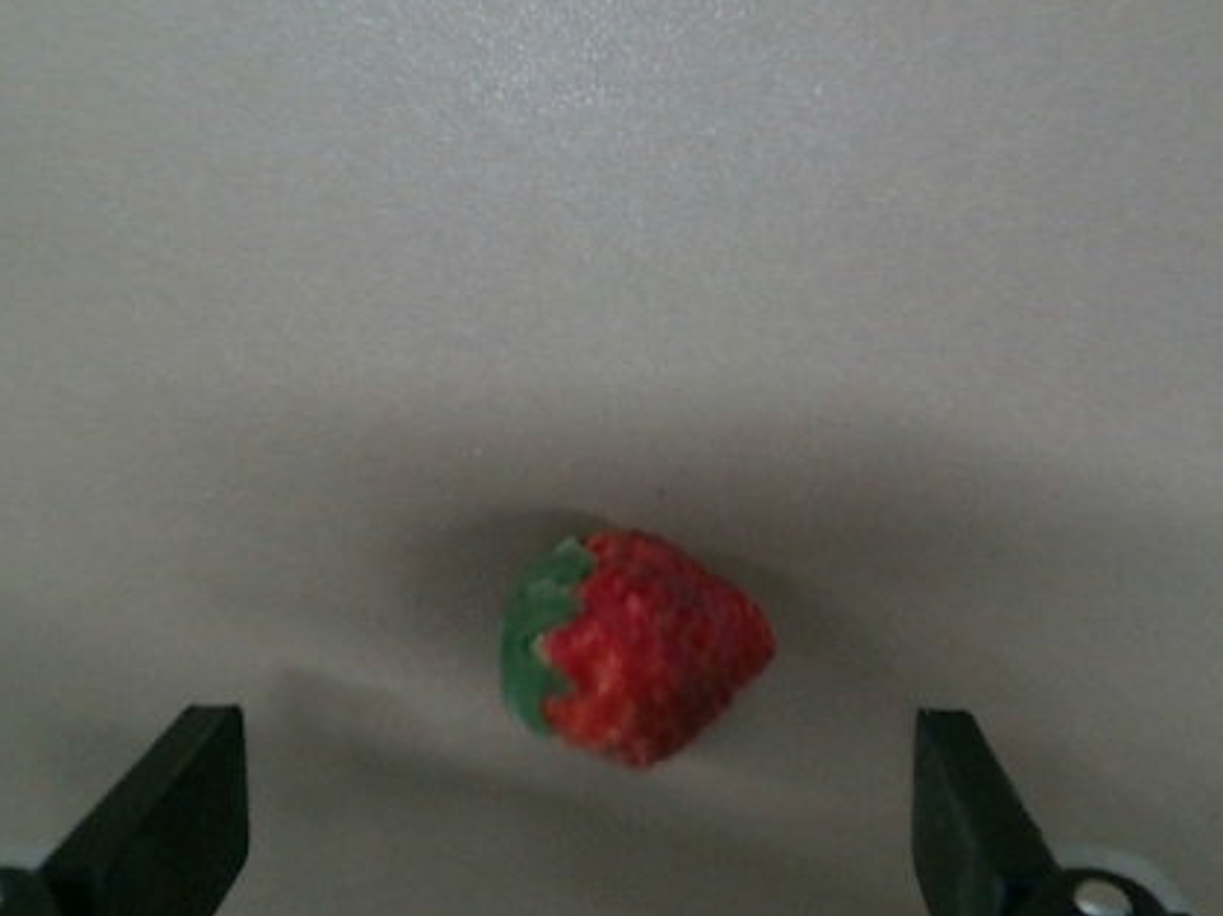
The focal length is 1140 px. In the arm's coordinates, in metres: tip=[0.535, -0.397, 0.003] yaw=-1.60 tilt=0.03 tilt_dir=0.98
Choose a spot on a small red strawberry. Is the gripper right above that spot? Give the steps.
Small red strawberry: pixel (631, 643)
Spot straight below the gripper: (588, 709)
Error right in the image ≈ 0.007 m
Error up in the image ≈ 0.020 m
Image right, in the arm's axes = (cos(yaw), sin(yaw)) = (cos(-1.60), sin(-1.60)) = (-0.029, -1.000)
Image up, in the arm's axes = (-sin(yaw), cos(yaw)) = (1.000, -0.029)
Move = error right · image right + error up · image up = 0.007 · (-0.029, -1.000) + 0.020 · (1.000, -0.029) = (0.020, -0.008) m
Target = tip + move = (0.535, -0.397) + (0.020, -0.008) = (0.555, -0.405) m
Length of the move = √(0.020² + (-0.008)²) = 0.022 m
Lined up (within 0.02 m)? 0.022 ≥ 0.02, so no
